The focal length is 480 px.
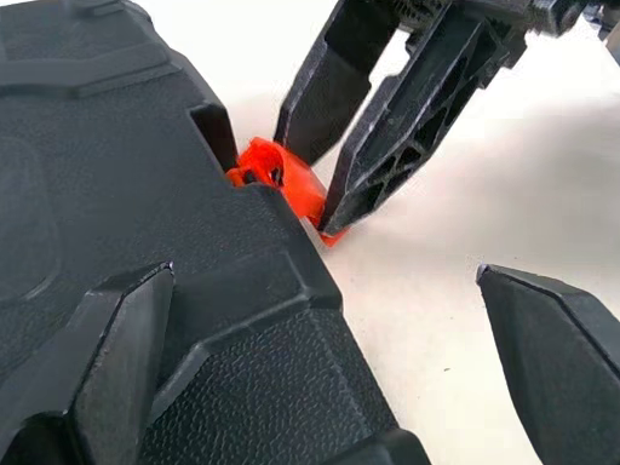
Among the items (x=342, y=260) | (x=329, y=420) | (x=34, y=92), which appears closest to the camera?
(x=329, y=420)

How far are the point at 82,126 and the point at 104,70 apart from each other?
23 millimetres

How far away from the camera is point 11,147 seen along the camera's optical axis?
120 mm

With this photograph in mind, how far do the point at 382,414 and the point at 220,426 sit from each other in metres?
0.032

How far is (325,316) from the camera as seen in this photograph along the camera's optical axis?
0.104 metres

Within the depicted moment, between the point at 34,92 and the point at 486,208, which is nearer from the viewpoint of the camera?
the point at 34,92

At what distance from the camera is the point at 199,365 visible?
0.095 m

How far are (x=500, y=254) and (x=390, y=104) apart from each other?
0.074 m

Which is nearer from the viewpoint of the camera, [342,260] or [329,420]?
[329,420]

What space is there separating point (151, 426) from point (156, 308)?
2.3 cm

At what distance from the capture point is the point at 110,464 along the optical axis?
6.5cm

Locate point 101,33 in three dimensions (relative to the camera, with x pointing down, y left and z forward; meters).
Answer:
(-0.063, 0.066, 0.150)

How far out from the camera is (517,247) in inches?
6.98

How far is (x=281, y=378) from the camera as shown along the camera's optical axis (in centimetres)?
9.5

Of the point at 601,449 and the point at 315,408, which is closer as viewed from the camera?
the point at 601,449

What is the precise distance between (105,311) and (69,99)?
0.086 m

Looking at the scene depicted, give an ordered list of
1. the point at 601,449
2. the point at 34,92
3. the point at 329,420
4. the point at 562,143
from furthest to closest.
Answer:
the point at 562,143
the point at 34,92
the point at 329,420
the point at 601,449

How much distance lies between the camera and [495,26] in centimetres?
13.0

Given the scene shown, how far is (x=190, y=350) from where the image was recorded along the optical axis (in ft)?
0.309

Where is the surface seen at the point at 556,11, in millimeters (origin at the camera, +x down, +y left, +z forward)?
(-52, -58, 117)

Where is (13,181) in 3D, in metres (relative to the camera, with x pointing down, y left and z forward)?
(-0.013, 0.073, 0.114)

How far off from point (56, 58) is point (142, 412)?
0.368ft

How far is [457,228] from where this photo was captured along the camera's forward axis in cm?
18.1
